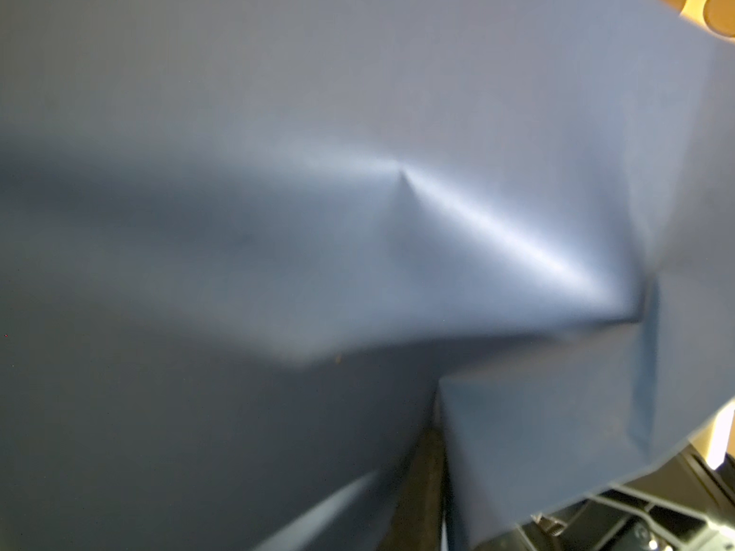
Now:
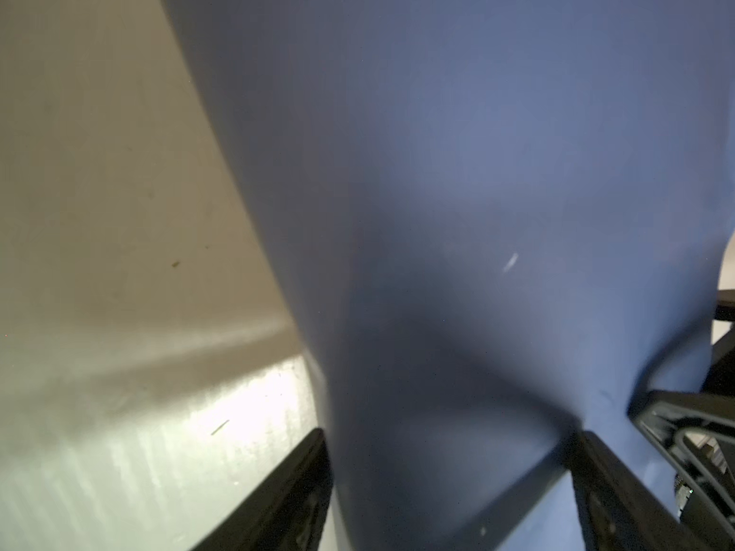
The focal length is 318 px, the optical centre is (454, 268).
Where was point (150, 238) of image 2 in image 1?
out of view
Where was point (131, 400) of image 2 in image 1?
out of view
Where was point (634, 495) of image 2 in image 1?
on the gripper
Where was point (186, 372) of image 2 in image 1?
out of view
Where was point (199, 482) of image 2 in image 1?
out of view
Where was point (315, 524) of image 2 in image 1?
on the gripper
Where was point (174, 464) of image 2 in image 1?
out of view
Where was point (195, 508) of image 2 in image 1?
out of view
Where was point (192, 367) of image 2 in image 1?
out of view
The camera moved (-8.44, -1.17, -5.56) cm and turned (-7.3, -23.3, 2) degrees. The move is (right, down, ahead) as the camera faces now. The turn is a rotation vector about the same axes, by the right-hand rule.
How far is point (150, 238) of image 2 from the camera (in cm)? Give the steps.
In image 1: out of view, so can't triangulate
Estimated depth ≈ 8.8 cm
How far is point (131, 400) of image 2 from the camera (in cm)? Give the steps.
In image 1: out of view, so can't triangulate
Estimated depth ≈ 9.4 cm
